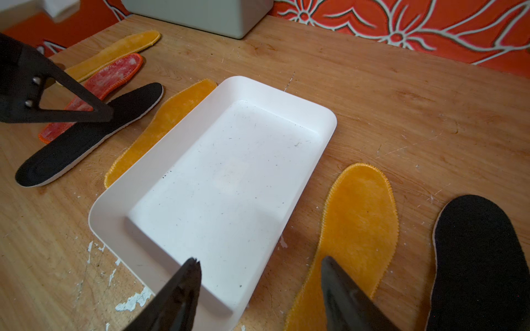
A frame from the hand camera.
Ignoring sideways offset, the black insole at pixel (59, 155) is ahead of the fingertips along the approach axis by 18.6 cm.
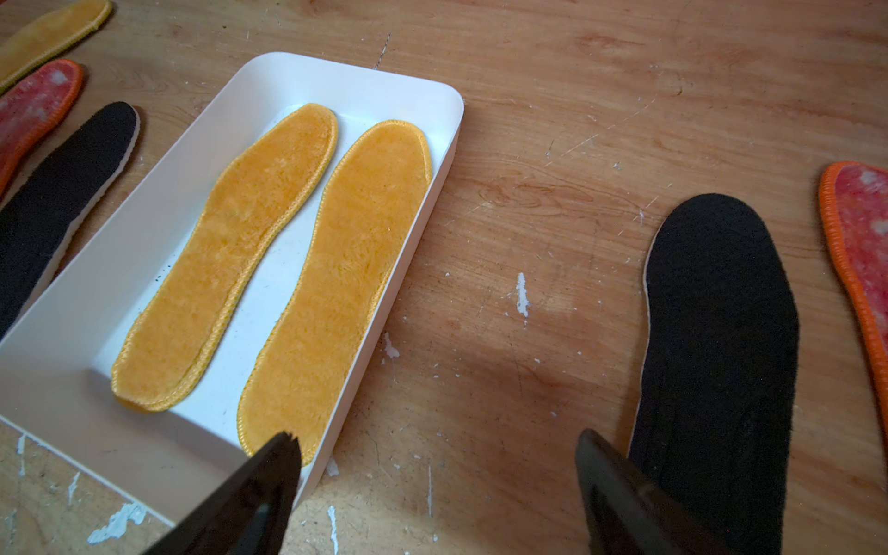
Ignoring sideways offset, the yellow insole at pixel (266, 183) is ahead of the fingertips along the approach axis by 17.6 cm.
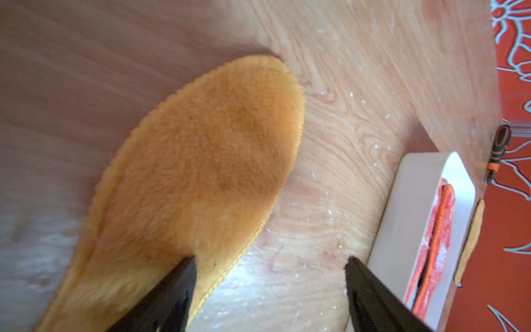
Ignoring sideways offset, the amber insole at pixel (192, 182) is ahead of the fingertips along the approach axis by 1.4 cm.
